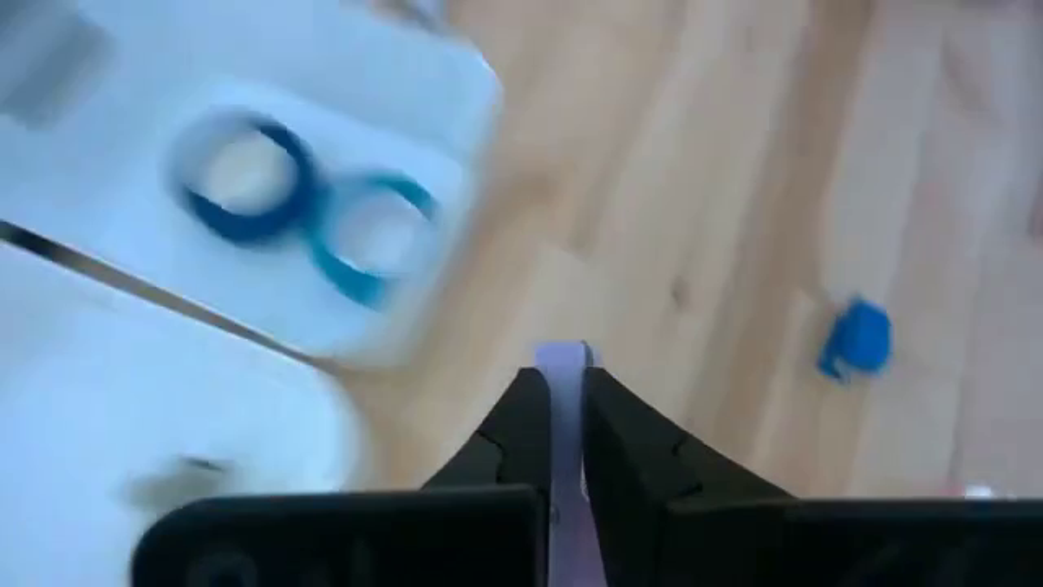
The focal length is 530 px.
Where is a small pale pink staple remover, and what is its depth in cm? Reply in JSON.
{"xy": [561, 388], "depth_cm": 9.6}
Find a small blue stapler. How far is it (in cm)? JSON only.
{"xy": [856, 339], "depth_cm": 24.2}
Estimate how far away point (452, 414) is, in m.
0.245
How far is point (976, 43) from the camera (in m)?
0.325
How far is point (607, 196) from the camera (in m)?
0.284
